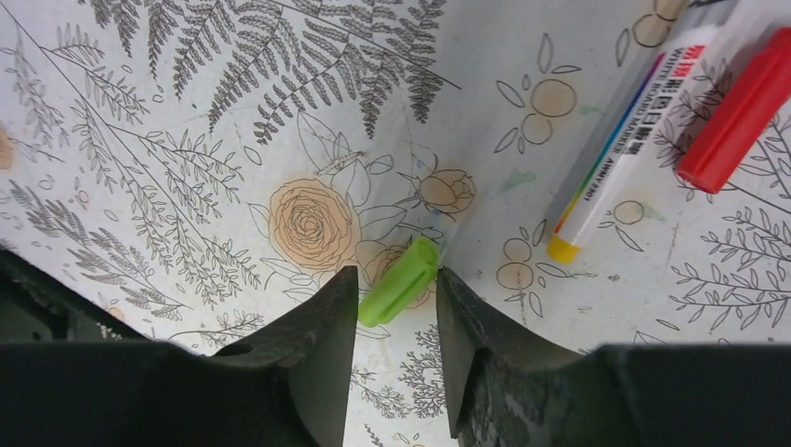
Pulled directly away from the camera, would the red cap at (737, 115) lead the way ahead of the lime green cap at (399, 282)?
No

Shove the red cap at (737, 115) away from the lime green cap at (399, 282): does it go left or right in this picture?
Right

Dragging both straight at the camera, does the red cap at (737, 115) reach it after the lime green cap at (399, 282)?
No

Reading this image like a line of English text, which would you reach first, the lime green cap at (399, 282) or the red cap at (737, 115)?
The lime green cap

